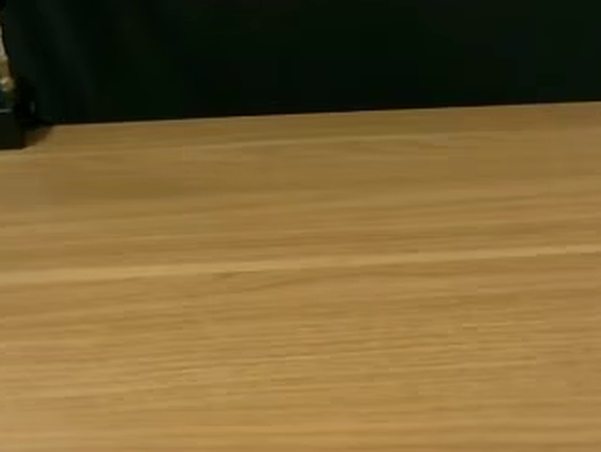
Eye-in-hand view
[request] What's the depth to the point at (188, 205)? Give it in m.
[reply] 0.491 m.
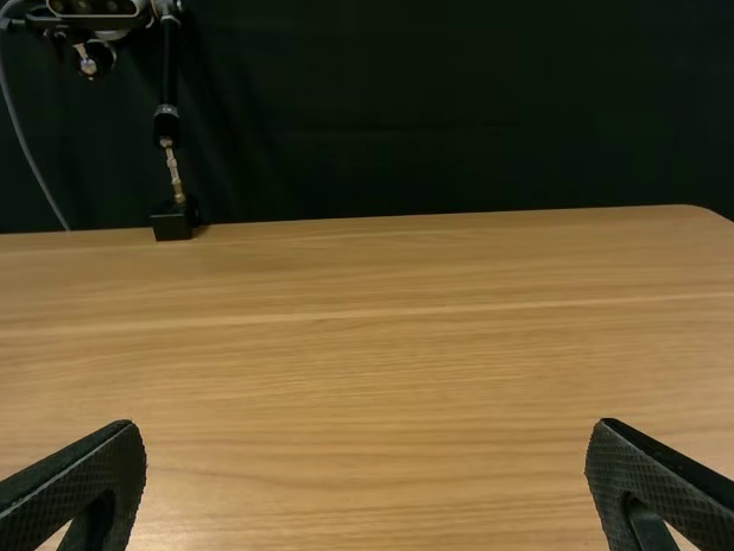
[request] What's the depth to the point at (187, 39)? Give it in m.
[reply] 0.626 m.
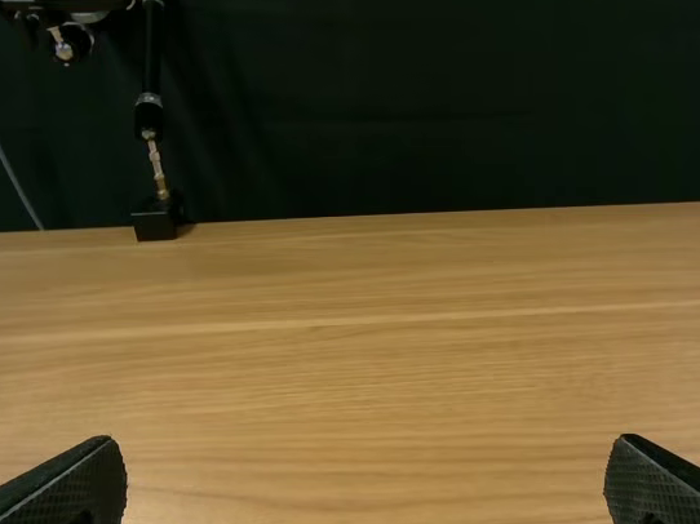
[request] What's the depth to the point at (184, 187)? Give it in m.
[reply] 0.734 m.
